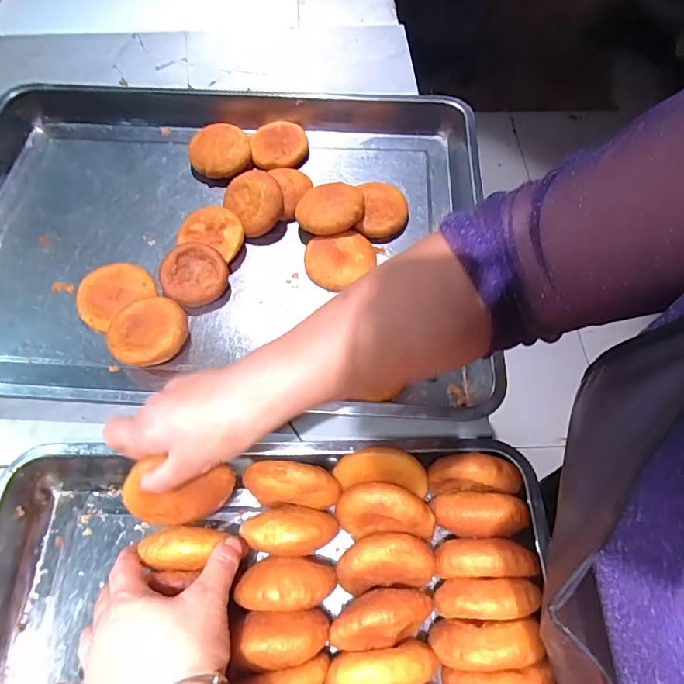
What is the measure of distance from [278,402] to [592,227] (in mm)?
223

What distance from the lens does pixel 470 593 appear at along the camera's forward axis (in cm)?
35.2

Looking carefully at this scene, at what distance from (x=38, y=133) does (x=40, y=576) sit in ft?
2.01

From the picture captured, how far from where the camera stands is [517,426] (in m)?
1.28

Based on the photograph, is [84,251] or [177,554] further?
[84,251]

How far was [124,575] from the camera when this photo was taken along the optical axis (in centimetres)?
33.4

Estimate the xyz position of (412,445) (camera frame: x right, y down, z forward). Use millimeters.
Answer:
(68, 99, 436)

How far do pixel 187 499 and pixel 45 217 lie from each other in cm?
46.1

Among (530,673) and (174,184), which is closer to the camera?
(530,673)

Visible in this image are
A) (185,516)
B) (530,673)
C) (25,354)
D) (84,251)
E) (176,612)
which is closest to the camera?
(176,612)

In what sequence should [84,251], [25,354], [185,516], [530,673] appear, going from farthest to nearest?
1. [84,251]
2. [25,354]
3. [185,516]
4. [530,673]

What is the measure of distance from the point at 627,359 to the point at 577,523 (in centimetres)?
8.4

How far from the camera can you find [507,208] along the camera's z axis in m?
0.30

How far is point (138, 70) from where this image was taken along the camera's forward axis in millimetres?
773

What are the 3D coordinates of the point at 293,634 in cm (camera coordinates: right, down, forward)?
(-3.6, 21.6, 33.9)

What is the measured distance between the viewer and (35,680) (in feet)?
1.25

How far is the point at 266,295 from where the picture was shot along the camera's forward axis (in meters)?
0.56

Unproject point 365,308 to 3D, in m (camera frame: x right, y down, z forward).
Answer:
(0.016, -0.023, 0.317)

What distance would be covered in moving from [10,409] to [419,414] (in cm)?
43.9

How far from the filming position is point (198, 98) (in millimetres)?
672

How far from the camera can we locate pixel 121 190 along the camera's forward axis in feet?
2.12

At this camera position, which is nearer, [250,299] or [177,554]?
[177,554]

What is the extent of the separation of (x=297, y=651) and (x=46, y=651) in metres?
0.23
